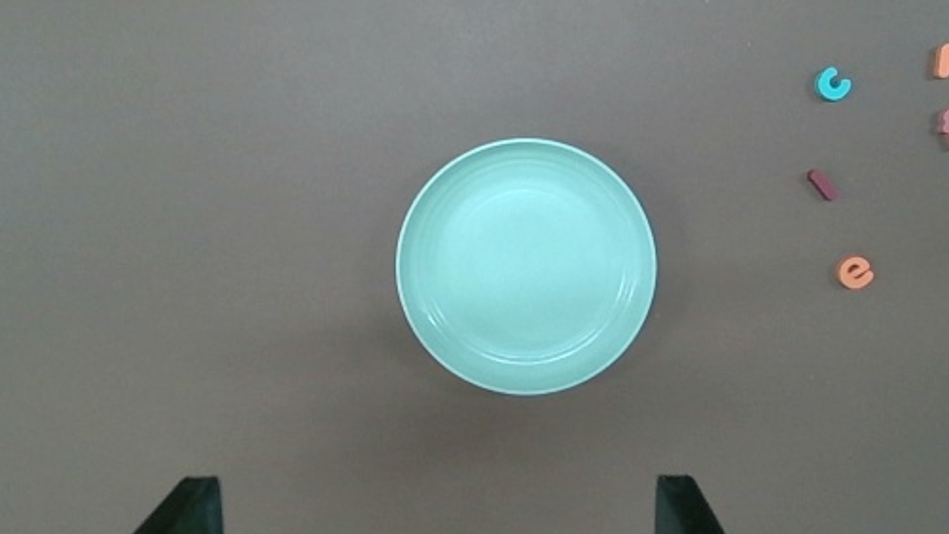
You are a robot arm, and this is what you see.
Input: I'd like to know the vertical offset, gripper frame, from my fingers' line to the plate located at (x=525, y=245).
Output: 0.002 m up.
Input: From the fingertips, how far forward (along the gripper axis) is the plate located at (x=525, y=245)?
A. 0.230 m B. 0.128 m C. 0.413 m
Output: C. 0.413 m
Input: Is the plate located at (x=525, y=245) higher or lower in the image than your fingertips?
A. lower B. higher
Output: B. higher
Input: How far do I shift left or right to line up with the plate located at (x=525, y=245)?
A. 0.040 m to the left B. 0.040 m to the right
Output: B. 0.040 m to the right
